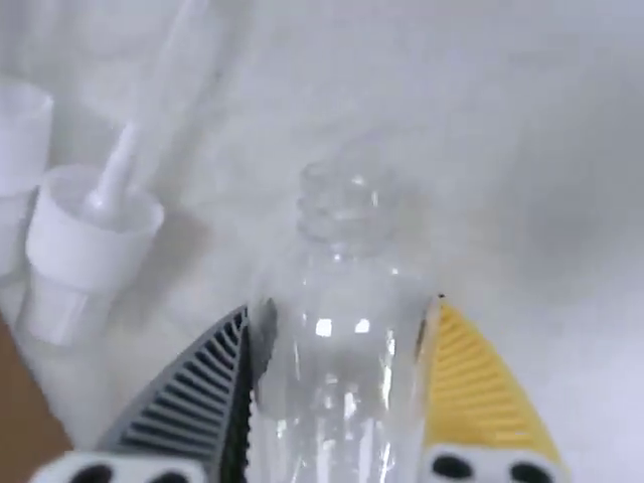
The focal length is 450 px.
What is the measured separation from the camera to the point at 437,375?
0.10 meters

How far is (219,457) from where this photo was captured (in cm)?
8.0

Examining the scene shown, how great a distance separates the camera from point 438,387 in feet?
0.31

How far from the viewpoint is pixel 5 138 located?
0.391 feet

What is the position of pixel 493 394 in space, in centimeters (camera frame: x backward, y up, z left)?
(-9.4, -3.1, -3.5)

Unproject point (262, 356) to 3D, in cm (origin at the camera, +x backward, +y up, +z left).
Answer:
(-11.2, -2.8, 1.5)

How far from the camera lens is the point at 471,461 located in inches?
2.99

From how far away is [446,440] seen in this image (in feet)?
0.27

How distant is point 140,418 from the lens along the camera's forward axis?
0.09m

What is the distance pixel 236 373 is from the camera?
3.98 inches

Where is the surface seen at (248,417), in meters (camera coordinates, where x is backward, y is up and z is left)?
(-0.100, -0.038, 0.017)

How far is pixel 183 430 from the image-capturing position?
0.281 feet
